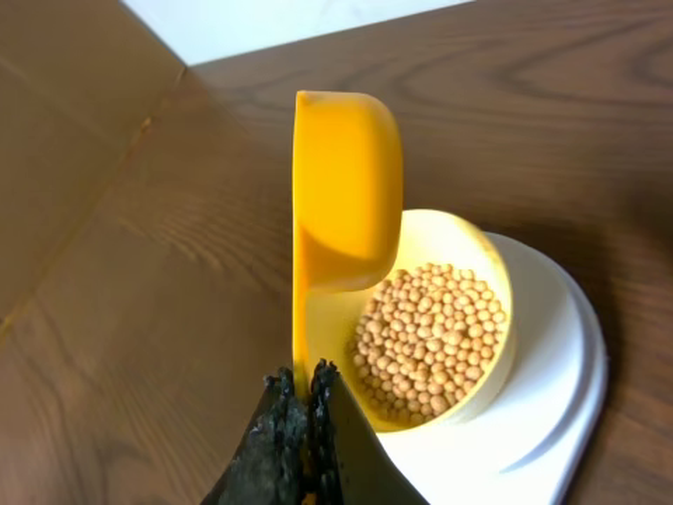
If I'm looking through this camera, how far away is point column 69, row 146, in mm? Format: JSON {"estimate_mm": 775}
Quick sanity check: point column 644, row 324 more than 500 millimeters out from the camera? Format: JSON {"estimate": false}
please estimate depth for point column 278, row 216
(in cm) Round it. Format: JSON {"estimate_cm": 47}
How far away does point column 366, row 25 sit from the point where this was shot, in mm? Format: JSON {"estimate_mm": 556}
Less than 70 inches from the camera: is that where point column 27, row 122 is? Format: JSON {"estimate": true}
